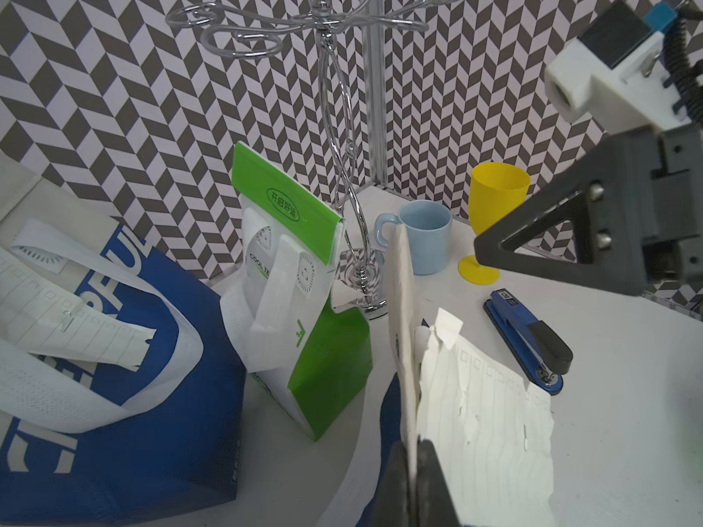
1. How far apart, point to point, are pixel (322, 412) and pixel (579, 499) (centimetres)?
27.9 centimetres
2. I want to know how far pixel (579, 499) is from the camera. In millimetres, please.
255 millimetres
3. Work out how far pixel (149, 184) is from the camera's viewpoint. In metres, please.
0.455 metres
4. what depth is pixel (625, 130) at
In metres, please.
0.155 metres
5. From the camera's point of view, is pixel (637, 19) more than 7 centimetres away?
yes
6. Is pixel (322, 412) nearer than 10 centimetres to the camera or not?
no
